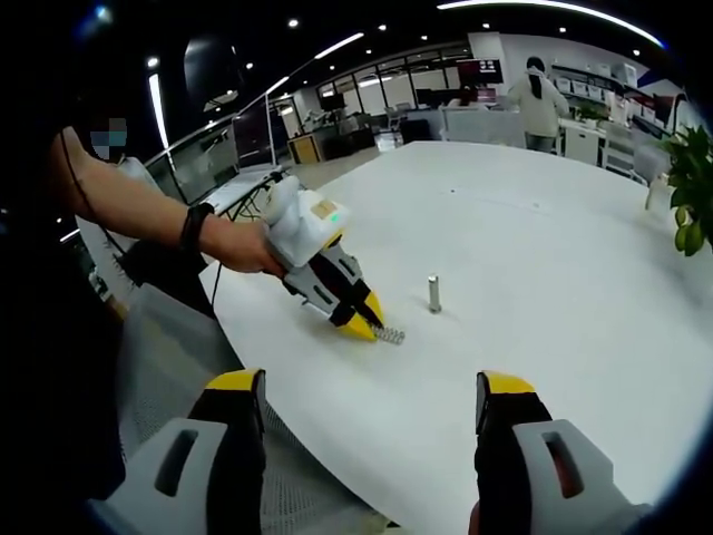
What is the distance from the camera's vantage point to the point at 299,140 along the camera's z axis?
477.0 cm

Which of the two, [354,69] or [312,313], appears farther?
[354,69]

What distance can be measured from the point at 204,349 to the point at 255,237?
239 mm

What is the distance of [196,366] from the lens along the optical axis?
0.890 ft

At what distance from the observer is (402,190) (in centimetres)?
62.0

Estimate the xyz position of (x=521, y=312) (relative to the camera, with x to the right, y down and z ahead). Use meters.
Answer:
(0.200, 0.051, 0.252)

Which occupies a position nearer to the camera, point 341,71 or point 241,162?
point 241,162

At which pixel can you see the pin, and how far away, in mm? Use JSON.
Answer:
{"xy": [433, 292], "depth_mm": 272}

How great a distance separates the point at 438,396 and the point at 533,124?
2693 mm

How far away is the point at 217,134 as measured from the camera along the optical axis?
4.50 metres

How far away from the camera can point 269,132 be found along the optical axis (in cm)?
54.2

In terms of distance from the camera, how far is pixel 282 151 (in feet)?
17.53

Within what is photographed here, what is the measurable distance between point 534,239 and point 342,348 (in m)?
0.37

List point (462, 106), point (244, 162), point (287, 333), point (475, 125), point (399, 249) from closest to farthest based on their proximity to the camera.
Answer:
point (287, 333), point (399, 249), point (244, 162), point (475, 125), point (462, 106)

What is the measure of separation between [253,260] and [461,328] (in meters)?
0.25

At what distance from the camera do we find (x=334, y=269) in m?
0.28

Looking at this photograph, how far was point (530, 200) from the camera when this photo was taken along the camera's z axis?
441 millimetres

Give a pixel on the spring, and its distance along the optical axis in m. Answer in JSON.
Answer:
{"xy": [390, 333], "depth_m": 0.286}

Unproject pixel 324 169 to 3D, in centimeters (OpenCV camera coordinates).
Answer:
(-80.3, -200.2, 426.3)
